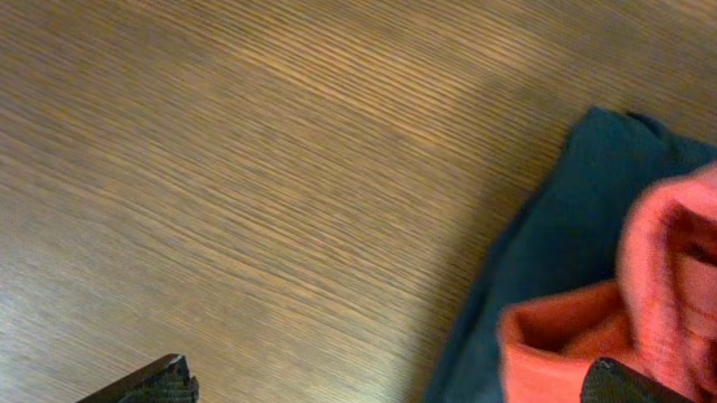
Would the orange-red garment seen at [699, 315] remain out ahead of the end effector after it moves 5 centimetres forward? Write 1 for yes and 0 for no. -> 0
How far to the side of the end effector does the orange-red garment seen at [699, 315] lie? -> 8.7 centimetres to the right
